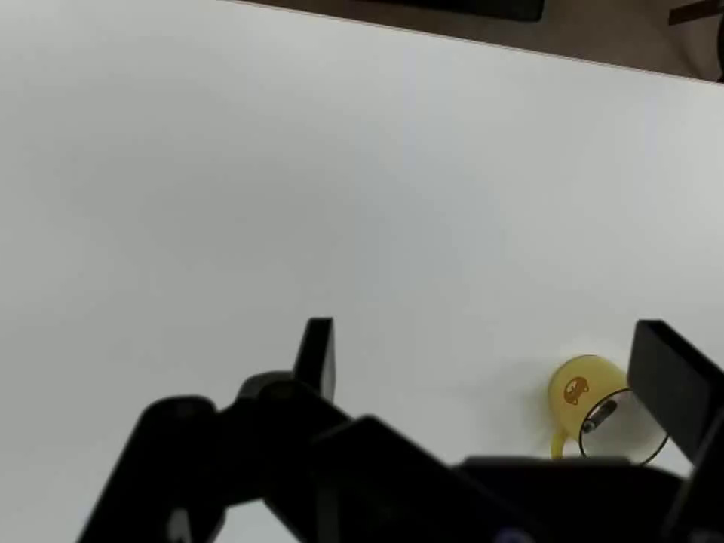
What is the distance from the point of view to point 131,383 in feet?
1.811

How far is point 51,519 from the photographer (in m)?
0.590

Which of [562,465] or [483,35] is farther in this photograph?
[483,35]

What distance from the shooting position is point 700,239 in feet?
1.863

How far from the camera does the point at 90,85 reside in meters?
0.468

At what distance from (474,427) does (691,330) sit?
263 millimetres

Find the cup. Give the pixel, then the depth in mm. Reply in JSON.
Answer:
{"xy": [593, 372], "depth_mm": 559}

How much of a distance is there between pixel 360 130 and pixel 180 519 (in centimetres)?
45.0

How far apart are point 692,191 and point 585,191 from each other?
0.116 meters

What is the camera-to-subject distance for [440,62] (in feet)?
1.612

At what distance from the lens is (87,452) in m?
0.571

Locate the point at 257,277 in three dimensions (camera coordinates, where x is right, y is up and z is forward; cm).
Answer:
(-9.9, -0.6, 53.2)

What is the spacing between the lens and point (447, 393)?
0.591 meters

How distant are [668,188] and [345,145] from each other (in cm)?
32.8

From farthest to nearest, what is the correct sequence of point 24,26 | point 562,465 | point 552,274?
point 552,274
point 24,26
point 562,465

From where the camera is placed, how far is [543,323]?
0.578 meters

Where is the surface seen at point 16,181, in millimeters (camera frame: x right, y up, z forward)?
(-294, 77, 485)

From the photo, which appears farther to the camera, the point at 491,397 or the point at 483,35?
the point at 483,35
